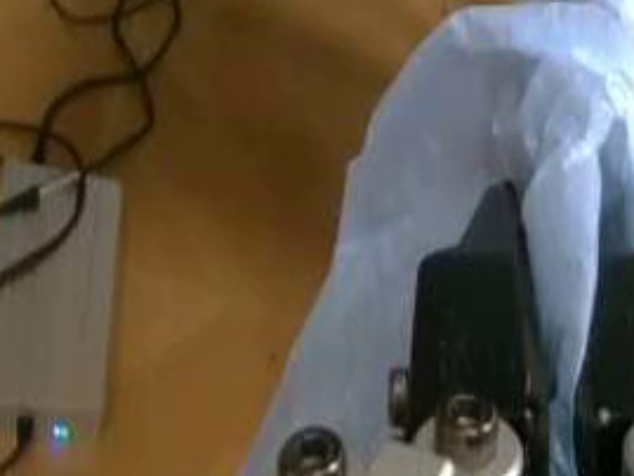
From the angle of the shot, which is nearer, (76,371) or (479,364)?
(479,364)

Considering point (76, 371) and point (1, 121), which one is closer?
point (76, 371)

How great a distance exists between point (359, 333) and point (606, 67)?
58 millimetres

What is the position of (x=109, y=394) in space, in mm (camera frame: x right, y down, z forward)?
(-235, 137, 956)

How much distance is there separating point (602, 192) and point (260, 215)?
41.18 inches

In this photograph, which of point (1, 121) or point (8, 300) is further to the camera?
point (1, 121)

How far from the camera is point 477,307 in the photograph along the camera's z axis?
0.318 feet

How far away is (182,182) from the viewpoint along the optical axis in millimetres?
1135

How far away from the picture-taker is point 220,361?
1019 millimetres

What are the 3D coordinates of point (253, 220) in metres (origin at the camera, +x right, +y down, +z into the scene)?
(-0.085, -0.019, 1.142)

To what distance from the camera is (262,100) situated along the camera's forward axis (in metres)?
1.261

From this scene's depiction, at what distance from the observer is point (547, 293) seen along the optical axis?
0.104 meters

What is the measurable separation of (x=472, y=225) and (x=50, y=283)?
0.903 meters

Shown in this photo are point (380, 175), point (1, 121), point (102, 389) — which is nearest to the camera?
point (380, 175)

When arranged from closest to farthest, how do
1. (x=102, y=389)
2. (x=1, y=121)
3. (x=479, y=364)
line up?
(x=479, y=364)
(x=102, y=389)
(x=1, y=121)

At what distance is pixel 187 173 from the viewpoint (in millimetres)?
1144

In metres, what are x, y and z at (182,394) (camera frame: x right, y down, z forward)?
(-0.157, 0.144, 0.983)

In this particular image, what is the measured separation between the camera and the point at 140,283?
1038 millimetres

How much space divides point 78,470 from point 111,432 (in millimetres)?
48

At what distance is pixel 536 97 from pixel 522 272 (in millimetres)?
25

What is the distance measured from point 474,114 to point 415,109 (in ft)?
0.048

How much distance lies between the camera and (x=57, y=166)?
107.5 cm

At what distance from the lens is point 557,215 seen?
10.5cm
